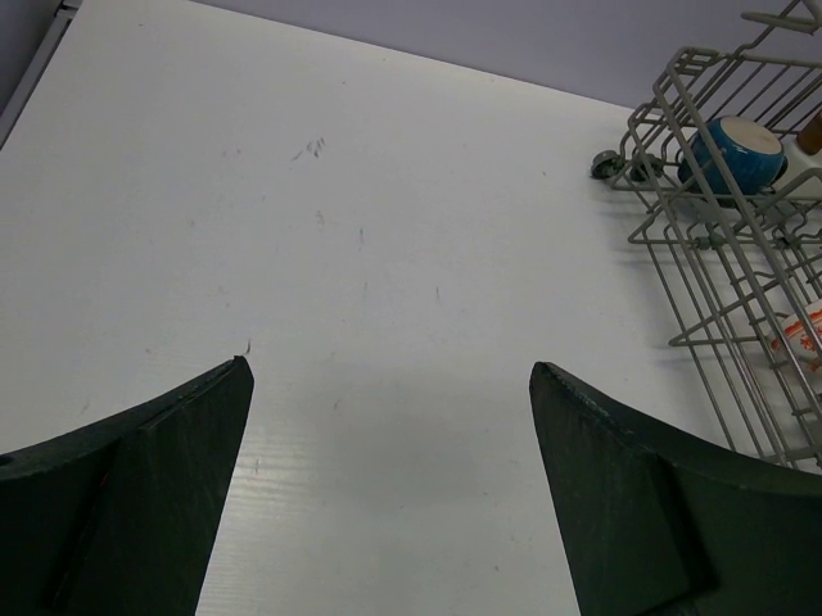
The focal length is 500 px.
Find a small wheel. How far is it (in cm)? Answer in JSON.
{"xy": [609, 163], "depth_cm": 54.4}
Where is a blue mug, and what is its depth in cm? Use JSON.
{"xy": [752, 150], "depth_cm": 46.9}
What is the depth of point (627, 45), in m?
0.57
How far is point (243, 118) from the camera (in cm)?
47.8
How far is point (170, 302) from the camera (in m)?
0.38
